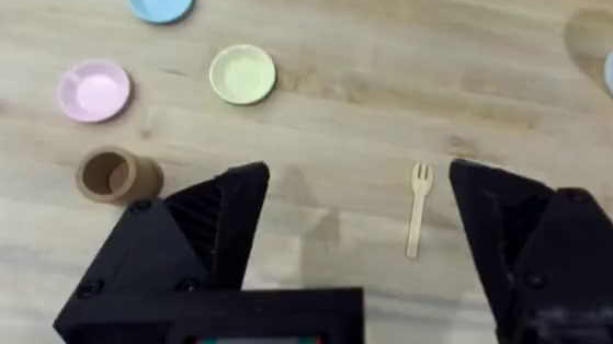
Query: Verify: width of the plate seen at (242, 68) > 5.5 inches?
Result: no
Query: What distance separates the fork seen at (422, 174) from the camera, in inches? A rough figure will do.
Result: 19 inches
